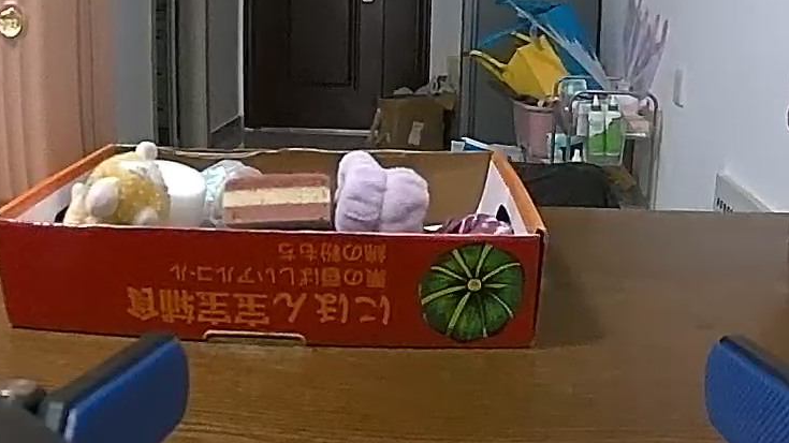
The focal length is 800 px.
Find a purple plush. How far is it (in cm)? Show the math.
Location: (373, 200)
Endpoints: (337, 192), (428, 192)
Size in the image = 428 - 337 = 91 px
Physical size ≈ 5.4 cm
Depth = focal length * physical size / size in the image = 800 * 5.4 / 91 = 47.5 cm
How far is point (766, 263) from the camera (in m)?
0.61
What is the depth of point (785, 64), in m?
1.30
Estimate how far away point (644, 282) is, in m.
0.56
